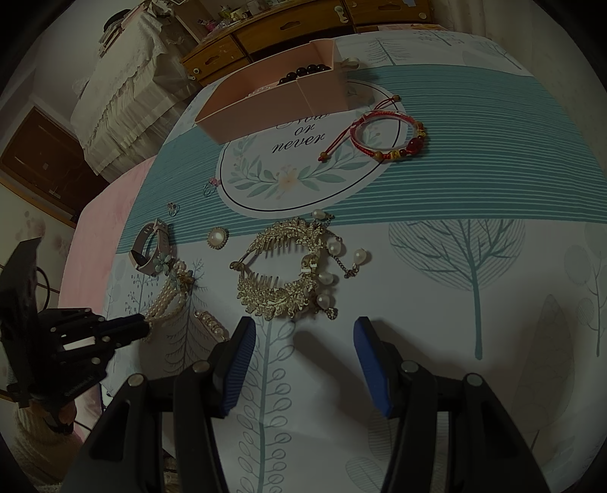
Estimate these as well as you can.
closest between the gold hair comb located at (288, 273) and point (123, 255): The gold hair comb located at (288, 273)
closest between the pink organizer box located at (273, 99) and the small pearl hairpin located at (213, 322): The small pearl hairpin
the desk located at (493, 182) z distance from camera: 4.6 in
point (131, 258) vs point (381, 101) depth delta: 1.4 in
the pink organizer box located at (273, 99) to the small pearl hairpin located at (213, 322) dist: 8.3 in
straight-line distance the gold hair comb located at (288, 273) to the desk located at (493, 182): 6.5 in
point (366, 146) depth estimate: 6.2 in
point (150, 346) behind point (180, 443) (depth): 6.0 in
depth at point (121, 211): 25.7 in
